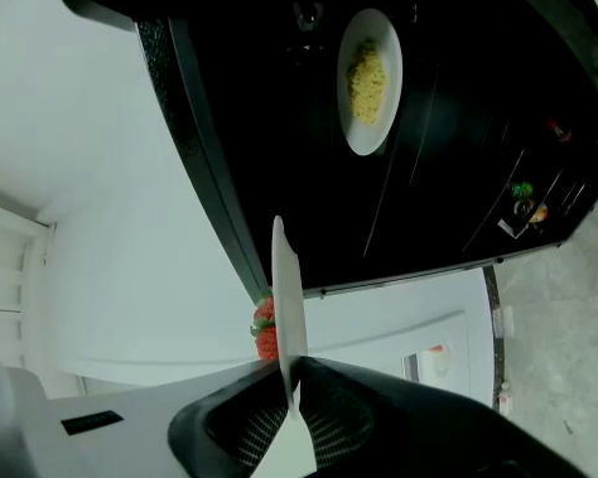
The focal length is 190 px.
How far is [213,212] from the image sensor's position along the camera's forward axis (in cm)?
16.5

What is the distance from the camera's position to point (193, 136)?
0.390ft

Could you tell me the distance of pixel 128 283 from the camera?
0.68 meters

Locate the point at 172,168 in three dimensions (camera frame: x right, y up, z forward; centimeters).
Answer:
(-60.9, 35.9, 81.6)

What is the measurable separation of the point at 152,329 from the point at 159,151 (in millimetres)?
841

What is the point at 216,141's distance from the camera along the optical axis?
12.5 cm

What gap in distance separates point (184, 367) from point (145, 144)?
3.328 feet

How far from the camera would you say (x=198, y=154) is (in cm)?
12.8

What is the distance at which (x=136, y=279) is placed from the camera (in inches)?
26.88

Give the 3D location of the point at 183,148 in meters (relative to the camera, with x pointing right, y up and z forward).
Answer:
(-0.083, 0.068, 0.123)

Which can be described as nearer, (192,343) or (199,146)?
(199,146)

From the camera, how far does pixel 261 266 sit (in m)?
0.23

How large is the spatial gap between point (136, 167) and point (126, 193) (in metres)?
0.15

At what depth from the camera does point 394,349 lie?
0.59 metres

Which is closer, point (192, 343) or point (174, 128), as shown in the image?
point (174, 128)

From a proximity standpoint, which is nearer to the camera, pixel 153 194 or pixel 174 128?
pixel 174 128

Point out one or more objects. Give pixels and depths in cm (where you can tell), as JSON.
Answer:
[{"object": "strawberries", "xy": [265, 331], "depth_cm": 12.2}, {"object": "plate", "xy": [287, 284]}]

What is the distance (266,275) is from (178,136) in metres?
0.19
